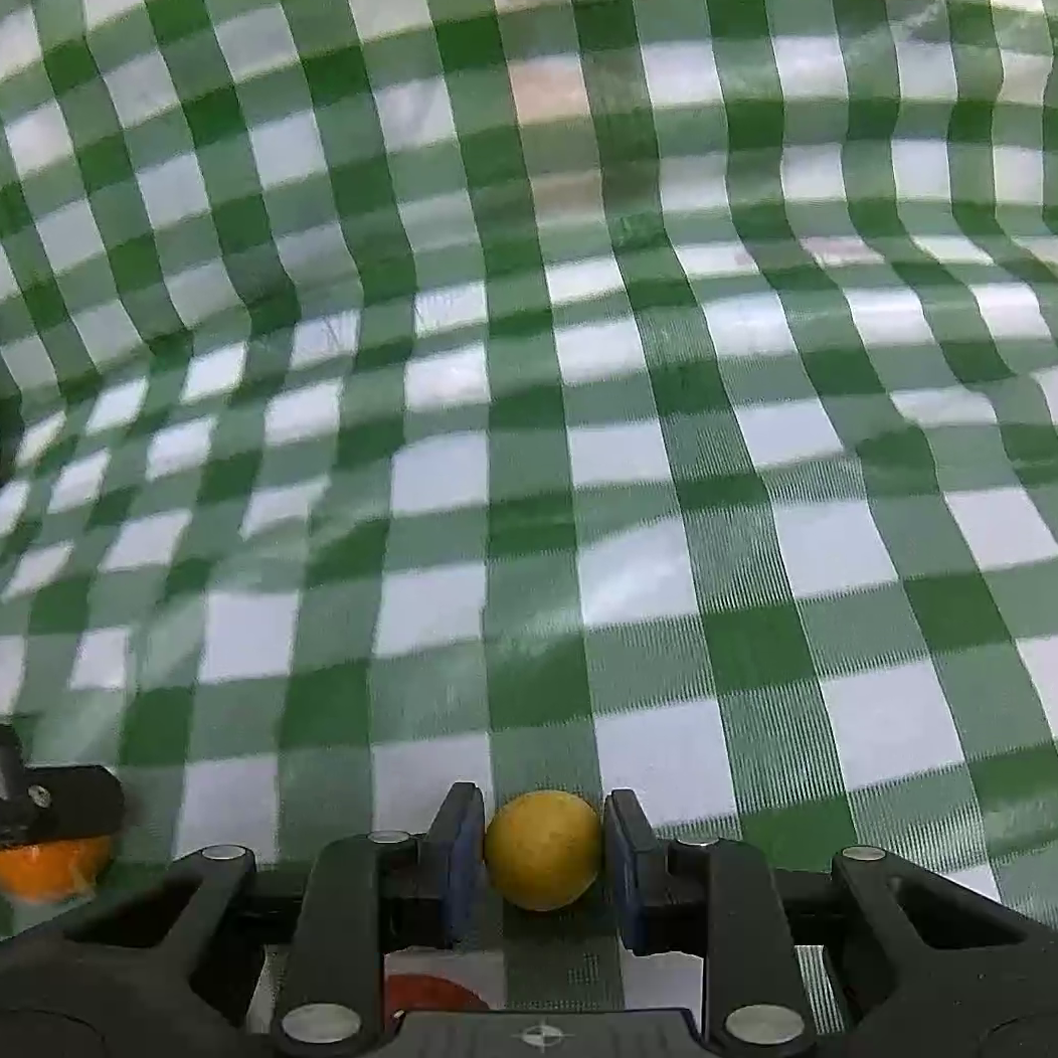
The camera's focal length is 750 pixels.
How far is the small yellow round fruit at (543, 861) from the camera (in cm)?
13.9
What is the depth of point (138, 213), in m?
0.289
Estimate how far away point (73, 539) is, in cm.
27.7
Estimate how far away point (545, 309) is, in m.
0.304
